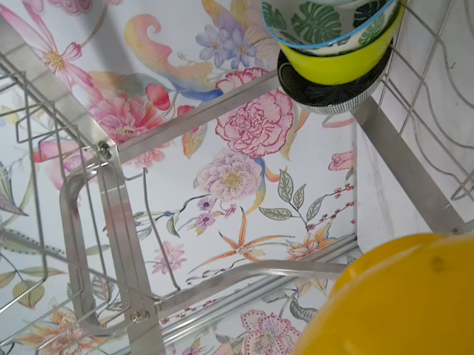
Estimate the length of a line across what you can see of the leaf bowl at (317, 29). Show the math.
Actual size ~ 10.9 cm
Edge pixels: (263, 17), (400, 1)
Apparent size = sqrt((400 - 263)**2 + (17 - 1)**2) = 138 px
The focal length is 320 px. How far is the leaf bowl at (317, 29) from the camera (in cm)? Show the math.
Distance from the camera = focal length * actual size / apparent size = 320 * 10.9 / 138 = 25.3 cm
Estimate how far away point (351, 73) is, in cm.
27.6
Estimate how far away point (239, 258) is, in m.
0.76
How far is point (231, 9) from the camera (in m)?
0.40
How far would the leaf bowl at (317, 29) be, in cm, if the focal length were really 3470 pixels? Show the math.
Distance from the camera = focal length * actual size / apparent size = 3470 * 10.9 / 138 = 274.1 cm
